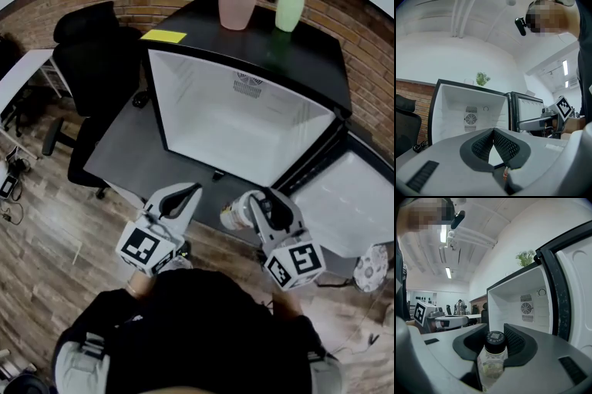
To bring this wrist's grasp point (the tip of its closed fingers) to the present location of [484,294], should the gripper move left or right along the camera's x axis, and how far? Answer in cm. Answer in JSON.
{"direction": "left", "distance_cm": 31.1}

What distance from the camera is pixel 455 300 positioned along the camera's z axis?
4.023m

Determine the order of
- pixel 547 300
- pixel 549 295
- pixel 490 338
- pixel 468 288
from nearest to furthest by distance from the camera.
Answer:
pixel 490 338 → pixel 549 295 → pixel 547 300 → pixel 468 288

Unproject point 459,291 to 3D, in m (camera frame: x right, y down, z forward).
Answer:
(-2.737, -0.377, 4.270)

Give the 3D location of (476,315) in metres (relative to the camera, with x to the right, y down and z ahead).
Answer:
(-0.602, 0.693, 1.948)

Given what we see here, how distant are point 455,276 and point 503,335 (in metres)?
4.898

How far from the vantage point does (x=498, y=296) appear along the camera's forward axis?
485 millimetres

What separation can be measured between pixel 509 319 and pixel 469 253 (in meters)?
2.836

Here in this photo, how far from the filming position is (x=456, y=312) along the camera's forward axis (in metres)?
3.472

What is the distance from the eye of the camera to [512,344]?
0.067m

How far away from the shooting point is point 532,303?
1.143 feet

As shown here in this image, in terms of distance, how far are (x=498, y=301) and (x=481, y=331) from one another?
0.404 m

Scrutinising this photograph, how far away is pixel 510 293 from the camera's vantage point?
0.457m

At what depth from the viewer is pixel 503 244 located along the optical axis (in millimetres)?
1092

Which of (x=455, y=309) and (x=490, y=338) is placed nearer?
(x=490, y=338)

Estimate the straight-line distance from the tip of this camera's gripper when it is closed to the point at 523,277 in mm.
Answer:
215

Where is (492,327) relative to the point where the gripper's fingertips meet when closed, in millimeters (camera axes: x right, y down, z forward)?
(-13, 195, 307)

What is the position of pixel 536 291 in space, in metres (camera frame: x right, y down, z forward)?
(0.280, -0.031, 0.325)

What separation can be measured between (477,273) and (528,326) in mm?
2874

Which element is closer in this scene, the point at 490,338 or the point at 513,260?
the point at 490,338

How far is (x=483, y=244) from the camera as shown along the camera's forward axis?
1.396m

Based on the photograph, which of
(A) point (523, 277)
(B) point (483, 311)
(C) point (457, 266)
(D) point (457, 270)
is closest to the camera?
(A) point (523, 277)

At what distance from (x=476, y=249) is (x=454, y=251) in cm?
84.1

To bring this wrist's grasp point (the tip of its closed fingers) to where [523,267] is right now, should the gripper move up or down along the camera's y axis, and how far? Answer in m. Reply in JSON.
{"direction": "up", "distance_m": 0.164}

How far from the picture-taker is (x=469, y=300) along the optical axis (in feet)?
13.730

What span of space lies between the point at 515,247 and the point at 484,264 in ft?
4.783

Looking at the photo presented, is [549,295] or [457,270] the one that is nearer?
[549,295]
